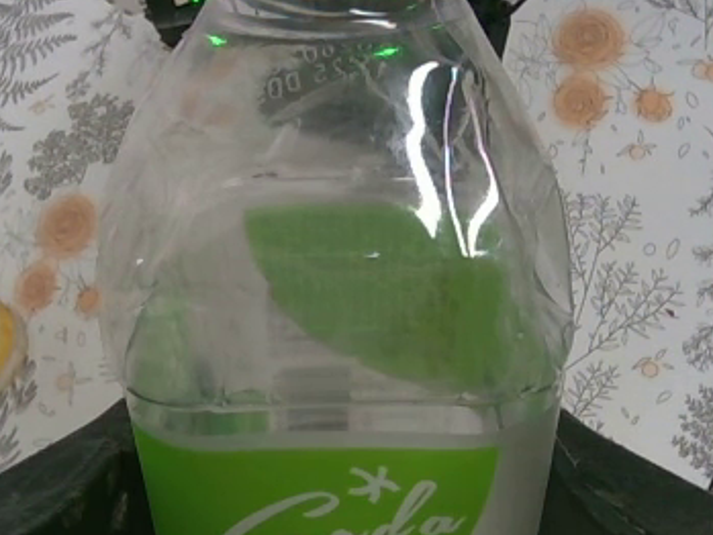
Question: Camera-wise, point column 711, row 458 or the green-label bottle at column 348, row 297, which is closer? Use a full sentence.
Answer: Of point column 711, row 458 and the green-label bottle at column 348, row 297, the lower depth value goes to the green-label bottle at column 348, row 297.

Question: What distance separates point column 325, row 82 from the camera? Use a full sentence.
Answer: The range from the camera to point column 325, row 82 is 8.1 centimeters.

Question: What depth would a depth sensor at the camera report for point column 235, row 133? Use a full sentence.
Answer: The camera is separated from point column 235, row 133 by 8.3 centimeters.

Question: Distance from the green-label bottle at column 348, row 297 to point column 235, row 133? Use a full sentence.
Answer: The vector from point column 235, row 133 to the green-label bottle at column 348, row 297 has a length of 2.1 centimeters.

